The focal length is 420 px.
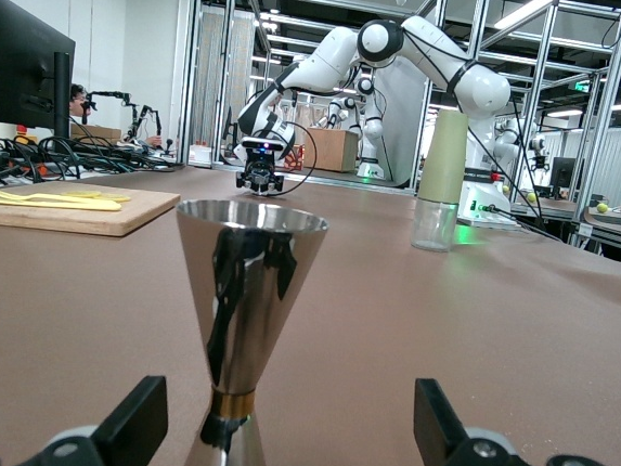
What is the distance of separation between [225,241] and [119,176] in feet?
3.945

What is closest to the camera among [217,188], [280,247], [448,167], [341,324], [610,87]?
[280,247]

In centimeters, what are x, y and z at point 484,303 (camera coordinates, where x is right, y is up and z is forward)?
(19.0, -7.7, 45.2)

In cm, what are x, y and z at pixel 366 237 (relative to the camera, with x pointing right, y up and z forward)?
(10.0, -0.8, 74.7)

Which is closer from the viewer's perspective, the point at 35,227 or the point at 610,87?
the point at 35,227

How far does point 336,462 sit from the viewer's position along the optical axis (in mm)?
190

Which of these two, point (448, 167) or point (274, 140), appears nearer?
point (448, 167)

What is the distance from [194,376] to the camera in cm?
24.4

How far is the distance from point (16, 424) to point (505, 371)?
0.293m

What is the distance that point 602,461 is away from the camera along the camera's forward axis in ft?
0.698

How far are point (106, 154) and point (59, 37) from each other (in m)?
0.391

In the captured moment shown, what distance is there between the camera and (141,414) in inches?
5.12

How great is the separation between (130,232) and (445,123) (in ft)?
1.676

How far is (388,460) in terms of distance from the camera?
0.640ft

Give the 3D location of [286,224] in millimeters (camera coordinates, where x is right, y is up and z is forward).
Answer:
(-9, 3, 155)

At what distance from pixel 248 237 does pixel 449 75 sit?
3.381 ft

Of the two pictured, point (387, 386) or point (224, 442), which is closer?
point (224, 442)

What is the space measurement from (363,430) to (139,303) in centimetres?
20.8

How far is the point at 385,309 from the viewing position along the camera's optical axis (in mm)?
397

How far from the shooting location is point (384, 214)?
112.9cm

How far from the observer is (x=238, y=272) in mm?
120

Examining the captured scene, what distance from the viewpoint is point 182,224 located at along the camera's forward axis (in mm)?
129

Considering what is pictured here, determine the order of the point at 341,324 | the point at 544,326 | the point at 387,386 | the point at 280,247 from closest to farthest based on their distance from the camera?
1. the point at 280,247
2. the point at 387,386
3. the point at 341,324
4. the point at 544,326
